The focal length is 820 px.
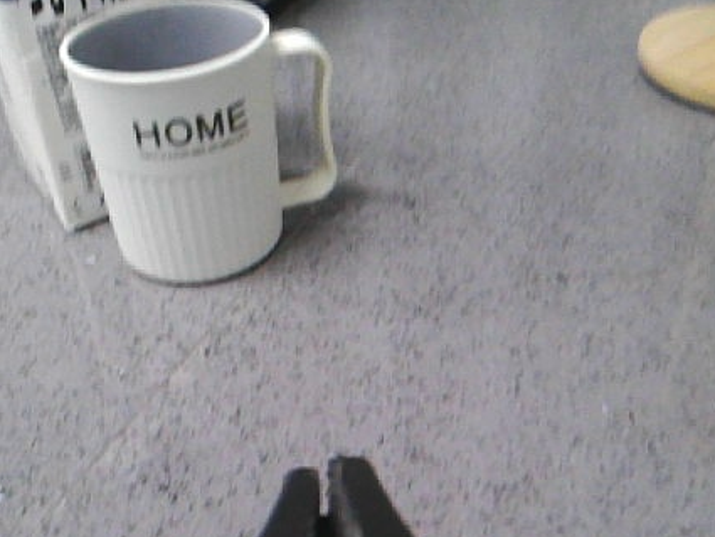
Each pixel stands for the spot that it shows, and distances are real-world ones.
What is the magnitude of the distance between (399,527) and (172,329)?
25.2cm

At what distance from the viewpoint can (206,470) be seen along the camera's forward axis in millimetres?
272

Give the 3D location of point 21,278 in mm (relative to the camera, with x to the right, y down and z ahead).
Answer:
(-151, 5, 365)

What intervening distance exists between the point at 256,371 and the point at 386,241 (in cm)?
9.9

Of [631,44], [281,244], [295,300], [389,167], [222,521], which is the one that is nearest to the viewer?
[222,521]

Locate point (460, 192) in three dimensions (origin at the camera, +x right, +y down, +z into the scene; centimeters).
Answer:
(5.0, -3.7, 40.9)

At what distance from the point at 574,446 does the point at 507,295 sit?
0.083m

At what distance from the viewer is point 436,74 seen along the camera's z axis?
52.2cm

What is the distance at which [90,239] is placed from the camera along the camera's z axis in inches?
15.28

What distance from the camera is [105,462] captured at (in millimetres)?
276

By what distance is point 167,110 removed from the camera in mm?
292

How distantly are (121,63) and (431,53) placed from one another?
0.858 feet

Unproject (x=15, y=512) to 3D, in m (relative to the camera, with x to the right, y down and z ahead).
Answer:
(-0.110, 0.078, 0.260)

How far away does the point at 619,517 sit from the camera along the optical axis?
0.252m

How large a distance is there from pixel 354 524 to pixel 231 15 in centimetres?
28.0

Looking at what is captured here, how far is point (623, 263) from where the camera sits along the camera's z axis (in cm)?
35.6

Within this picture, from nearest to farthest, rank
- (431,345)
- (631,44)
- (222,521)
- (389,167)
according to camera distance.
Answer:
(222,521) → (431,345) → (389,167) → (631,44)

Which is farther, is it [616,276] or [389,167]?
[389,167]

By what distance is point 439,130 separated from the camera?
46.3 cm

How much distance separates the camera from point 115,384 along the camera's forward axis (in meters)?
0.306

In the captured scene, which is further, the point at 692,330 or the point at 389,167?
the point at 389,167

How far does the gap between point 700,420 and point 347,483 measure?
21.5 cm

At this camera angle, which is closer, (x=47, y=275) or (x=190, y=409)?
(x=190, y=409)
